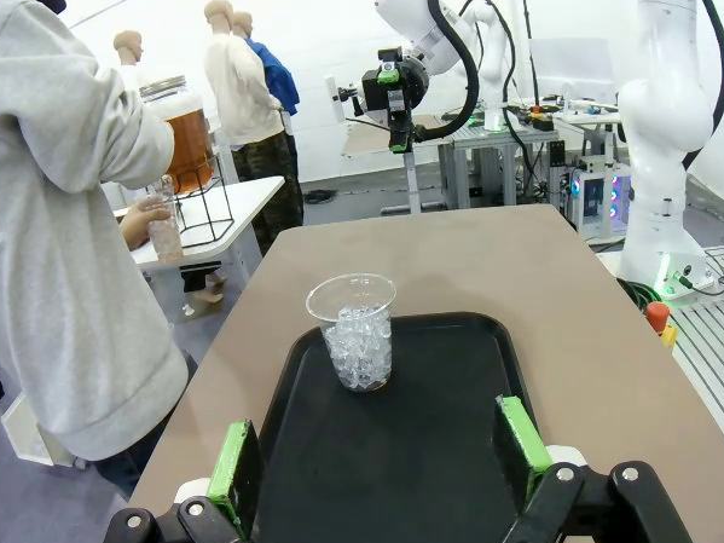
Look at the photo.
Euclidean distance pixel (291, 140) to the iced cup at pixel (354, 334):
2.23 meters
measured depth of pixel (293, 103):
2.46 meters
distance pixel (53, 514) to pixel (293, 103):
2.47 meters
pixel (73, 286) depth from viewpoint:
0.44 meters
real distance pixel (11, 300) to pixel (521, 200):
2.56 meters
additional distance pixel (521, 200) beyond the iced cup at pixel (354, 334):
2.08 meters
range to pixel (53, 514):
1.27 meters
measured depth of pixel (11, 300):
0.38 meters
